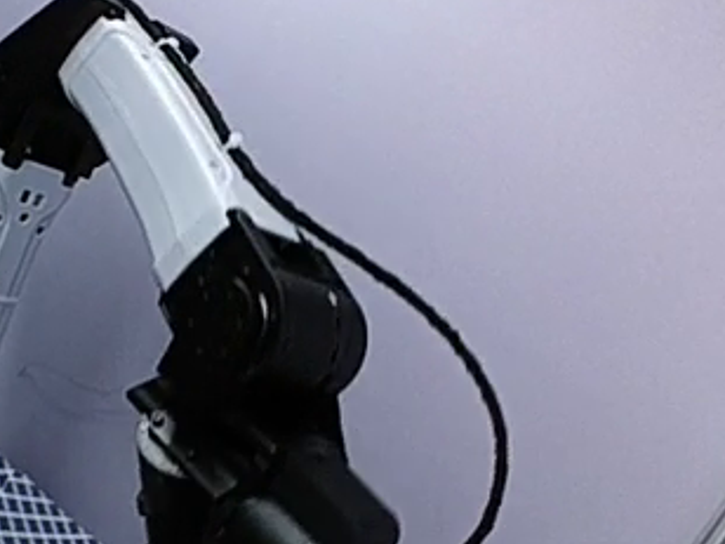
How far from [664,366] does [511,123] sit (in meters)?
0.298

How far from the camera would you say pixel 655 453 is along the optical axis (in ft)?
2.689

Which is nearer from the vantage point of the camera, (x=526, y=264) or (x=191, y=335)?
(x=191, y=335)

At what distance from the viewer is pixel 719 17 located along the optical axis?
2.476 ft

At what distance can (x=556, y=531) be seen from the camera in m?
0.820

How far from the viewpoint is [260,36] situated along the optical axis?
707mm

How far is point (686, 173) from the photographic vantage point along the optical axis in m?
0.776

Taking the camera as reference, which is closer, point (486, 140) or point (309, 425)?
point (309, 425)

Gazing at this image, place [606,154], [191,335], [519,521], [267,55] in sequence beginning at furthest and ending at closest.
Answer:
[519,521], [606,154], [267,55], [191,335]

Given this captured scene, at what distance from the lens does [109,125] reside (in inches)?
15.95

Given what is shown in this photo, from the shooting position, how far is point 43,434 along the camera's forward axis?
0.741m

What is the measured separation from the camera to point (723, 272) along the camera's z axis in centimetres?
79.7

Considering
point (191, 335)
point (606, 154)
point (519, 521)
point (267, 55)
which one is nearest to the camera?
point (191, 335)

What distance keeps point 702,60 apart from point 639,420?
0.376m

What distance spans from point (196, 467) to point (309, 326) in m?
0.076

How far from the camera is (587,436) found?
31.73 inches

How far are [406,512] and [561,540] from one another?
0.181m

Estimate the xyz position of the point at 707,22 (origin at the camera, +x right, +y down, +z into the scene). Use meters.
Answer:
(0.359, -0.257, 0.754)

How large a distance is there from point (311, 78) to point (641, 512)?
1.875ft

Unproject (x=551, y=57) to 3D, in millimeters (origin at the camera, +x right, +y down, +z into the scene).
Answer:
(185, -205, 742)

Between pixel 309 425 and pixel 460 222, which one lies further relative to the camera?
pixel 460 222

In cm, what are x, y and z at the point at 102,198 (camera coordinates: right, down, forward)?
(-23.9, -7.0, 71.5)

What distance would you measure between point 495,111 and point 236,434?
50.5cm
